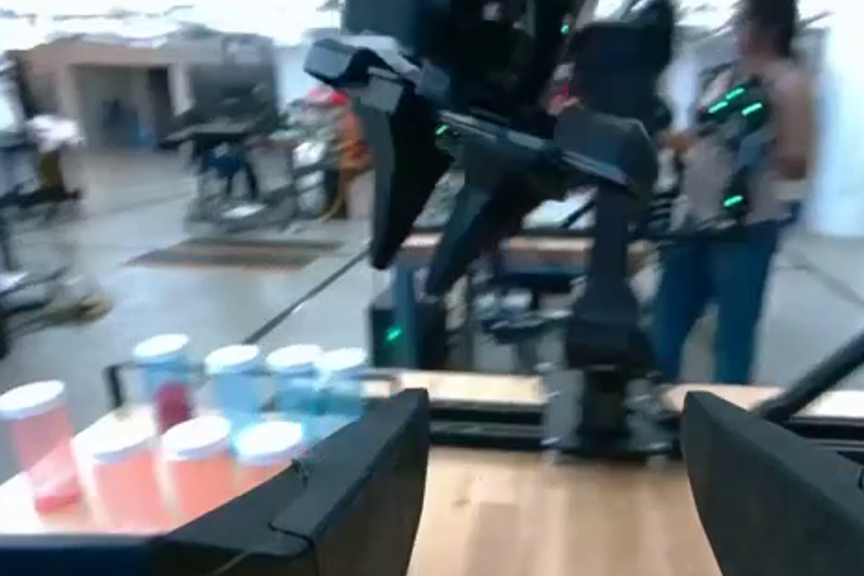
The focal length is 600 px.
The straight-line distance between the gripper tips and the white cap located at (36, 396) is 31.8 cm.
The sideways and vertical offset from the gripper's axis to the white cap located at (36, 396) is 25.2 cm to the left and 8.7 cm down.
